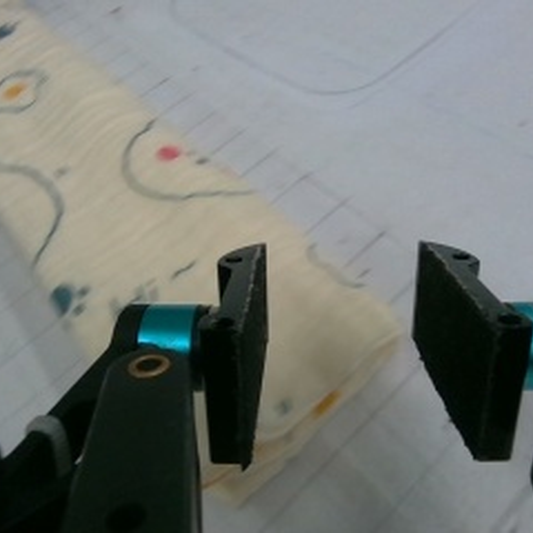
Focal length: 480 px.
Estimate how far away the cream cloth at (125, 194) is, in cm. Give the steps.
Actual span ≈ 6.9 cm
Opposite edges: (40, 283), (181, 138)
Apparent span = √((181 - 40)² + (283 - 138)²) = 202 px
Distance from the camera = focal length · actual span / apparent span = 480 · 6.9 / 202 = 16.4 cm
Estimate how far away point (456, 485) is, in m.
0.120
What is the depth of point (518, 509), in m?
0.115
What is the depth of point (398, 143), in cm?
18.5
